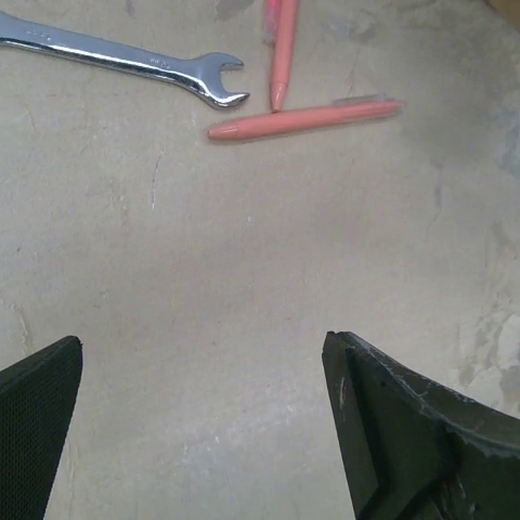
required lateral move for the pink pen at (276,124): right
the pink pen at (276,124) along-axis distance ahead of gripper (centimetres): 16.9
